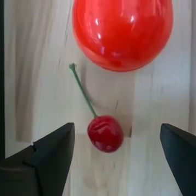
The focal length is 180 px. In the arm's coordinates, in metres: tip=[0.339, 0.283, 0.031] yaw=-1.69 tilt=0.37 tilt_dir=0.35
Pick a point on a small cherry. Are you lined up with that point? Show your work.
Small cherry: at (105, 134)
Going straight down, the gripper lands at: (118, 130)
Offset right in the image: about -0.009 m
Offset up in the image: about -0.002 m
Image right, in the arm's axes = (cos(yaw), sin(yaw)) = (cos(-1.69), sin(-1.69)) = (-0.119, -0.993)
Image up, in the arm's axes = (-sin(yaw), cos(yaw)) = (0.993, -0.119)
Move = offset right * image right + offset up * image up = -0.009 * (-0.119, -0.993) + (-0.002) * (0.993, -0.119) = (-0.001, 0.009) m
New position = tip + move = (0.339, 0.283) + (-0.001, 0.009) = (0.338, 0.292) m
Length of the move = sqrt((-0.001)^2 + 0.009^2) = 0.009 m
Lined up (within 0.02 m)? 0.009 < 0.02, so yes
